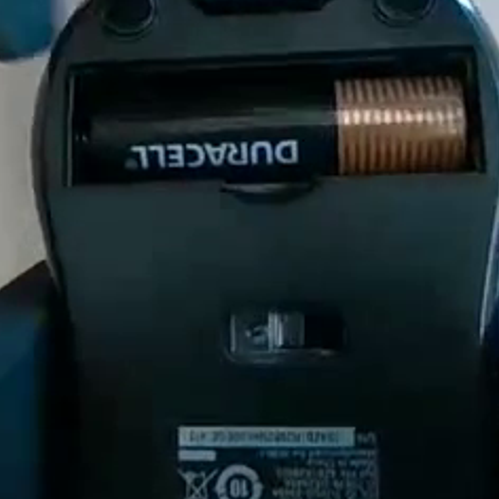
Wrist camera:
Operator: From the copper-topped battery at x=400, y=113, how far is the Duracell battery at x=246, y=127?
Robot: 2.0 centimeters
